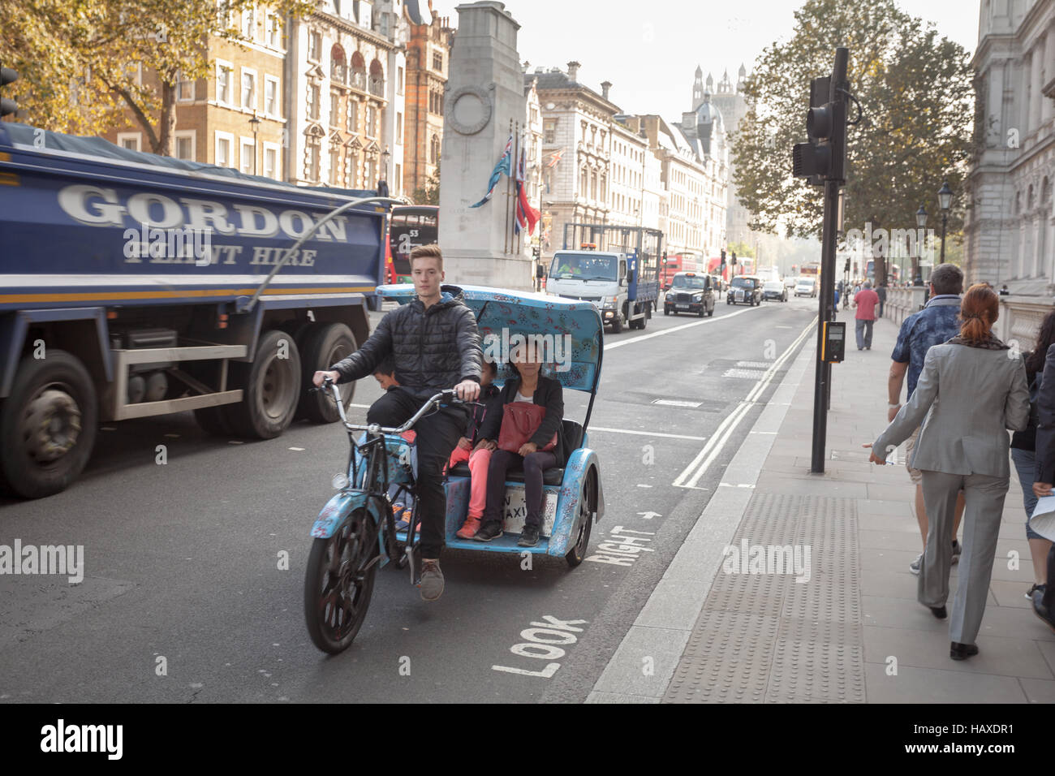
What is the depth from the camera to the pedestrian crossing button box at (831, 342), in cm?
945.3
